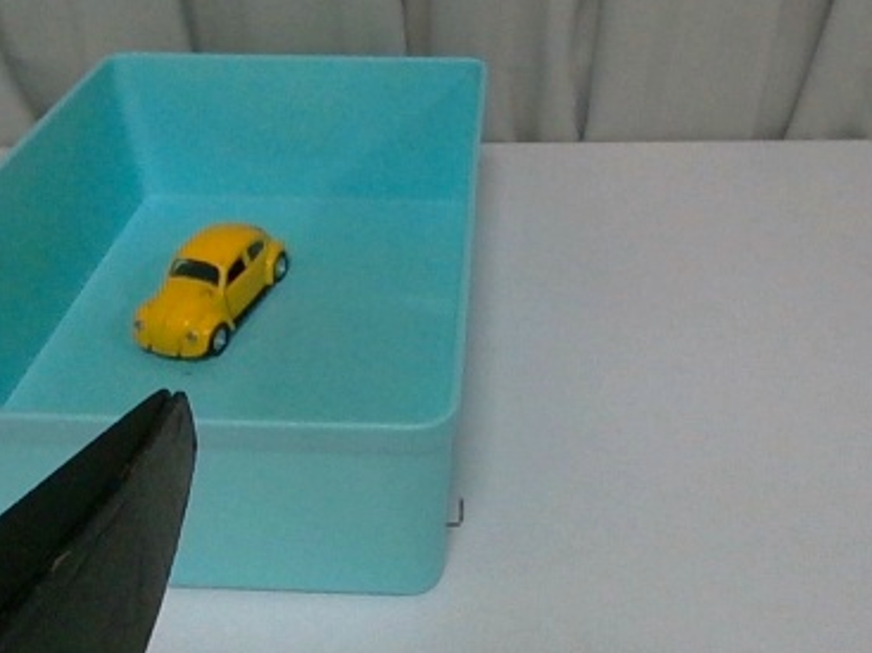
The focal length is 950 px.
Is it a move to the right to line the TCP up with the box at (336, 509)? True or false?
false
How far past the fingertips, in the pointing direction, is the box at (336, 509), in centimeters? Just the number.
15.6
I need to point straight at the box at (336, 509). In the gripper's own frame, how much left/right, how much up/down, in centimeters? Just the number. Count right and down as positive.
[-5.7, 19.1]
